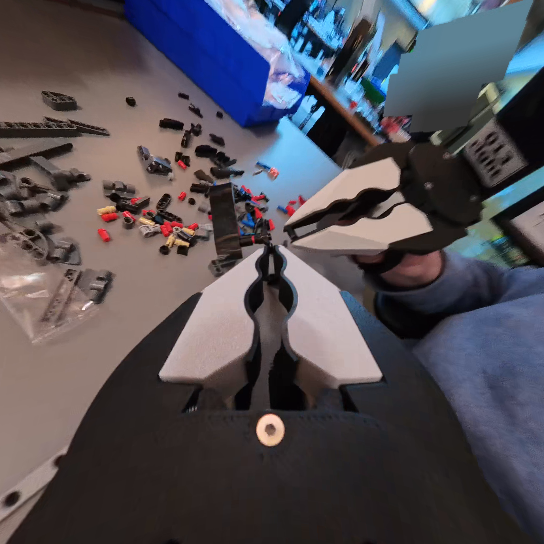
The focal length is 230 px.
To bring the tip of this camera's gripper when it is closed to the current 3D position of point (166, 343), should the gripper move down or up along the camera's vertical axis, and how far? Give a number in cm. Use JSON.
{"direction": "down", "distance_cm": 3.8}

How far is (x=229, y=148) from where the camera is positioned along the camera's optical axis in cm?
35.0

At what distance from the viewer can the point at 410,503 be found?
0.04m

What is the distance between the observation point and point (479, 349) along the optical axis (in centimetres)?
18.6

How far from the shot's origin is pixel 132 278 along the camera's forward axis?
174 mm

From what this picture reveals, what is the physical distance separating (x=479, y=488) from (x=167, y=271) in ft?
0.66

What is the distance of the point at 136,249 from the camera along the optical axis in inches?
7.39

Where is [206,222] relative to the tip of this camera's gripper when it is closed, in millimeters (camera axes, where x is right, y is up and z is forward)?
(-71, 37, 93)

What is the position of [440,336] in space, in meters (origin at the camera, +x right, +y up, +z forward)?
(0.160, -0.061, 0.217)

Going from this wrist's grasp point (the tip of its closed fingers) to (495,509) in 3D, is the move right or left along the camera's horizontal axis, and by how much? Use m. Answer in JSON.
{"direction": "right", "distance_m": 0.041}

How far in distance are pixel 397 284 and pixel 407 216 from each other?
0.12 meters

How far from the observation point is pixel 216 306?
88mm

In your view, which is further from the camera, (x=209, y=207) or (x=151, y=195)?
(x=209, y=207)

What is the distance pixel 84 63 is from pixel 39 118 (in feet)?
0.44

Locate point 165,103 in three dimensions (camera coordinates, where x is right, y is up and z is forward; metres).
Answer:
(-0.150, 0.237, 0.321)

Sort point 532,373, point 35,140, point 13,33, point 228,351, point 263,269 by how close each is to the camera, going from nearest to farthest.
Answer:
point 228,351 < point 263,269 < point 532,373 < point 35,140 < point 13,33

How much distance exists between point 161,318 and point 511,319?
0.29 meters

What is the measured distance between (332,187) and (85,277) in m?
0.18

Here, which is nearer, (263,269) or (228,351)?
(228,351)

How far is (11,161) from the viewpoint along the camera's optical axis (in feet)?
0.54

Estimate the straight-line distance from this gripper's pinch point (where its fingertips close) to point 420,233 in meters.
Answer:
0.10

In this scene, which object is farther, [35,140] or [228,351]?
[35,140]

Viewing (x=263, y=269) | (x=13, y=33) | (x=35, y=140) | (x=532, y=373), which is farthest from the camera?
(x=13, y=33)

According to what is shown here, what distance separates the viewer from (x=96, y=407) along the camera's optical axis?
0.06 meters

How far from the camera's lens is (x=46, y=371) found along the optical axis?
0.407 feet

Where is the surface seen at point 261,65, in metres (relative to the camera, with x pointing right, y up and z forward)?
(-0.015, 0.303, 0.335)

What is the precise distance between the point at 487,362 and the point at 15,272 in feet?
1.08
